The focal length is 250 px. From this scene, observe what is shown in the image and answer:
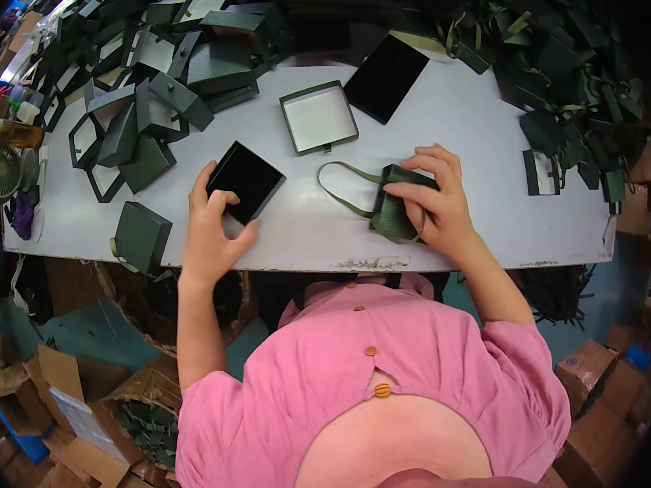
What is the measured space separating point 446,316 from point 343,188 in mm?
222

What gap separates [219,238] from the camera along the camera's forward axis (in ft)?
0.966

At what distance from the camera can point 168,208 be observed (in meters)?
0.347

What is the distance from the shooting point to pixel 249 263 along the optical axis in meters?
0.364

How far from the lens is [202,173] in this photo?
0.300m

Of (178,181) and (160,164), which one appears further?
(178,181)

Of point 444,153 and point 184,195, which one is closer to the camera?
point 444,153

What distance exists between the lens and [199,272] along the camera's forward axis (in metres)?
0.298

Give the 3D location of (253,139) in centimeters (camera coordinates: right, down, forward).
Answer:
(-10.6, -15.7, 33.9)

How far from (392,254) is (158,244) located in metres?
0.370

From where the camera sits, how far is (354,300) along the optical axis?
1.073 ft

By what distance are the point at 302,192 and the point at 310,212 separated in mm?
31

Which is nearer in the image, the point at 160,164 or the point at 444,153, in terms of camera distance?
the point at 444,153

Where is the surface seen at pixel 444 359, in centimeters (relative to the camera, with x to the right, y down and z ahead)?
(11.8, 11.1, 20.5)

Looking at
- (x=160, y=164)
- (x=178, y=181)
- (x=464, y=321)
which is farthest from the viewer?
(x=178, y=181)

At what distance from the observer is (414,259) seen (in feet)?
1.215

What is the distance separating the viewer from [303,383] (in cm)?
20.8

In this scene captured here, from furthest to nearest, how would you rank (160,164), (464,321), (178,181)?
(178,181), (160,164), (464,321)

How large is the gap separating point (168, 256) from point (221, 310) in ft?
2.150

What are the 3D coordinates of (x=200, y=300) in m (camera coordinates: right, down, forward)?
(-0.170, 0.078, 0.306)

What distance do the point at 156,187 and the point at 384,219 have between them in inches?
14.37

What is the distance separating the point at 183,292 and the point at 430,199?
0.336m

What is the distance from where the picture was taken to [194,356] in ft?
1.022
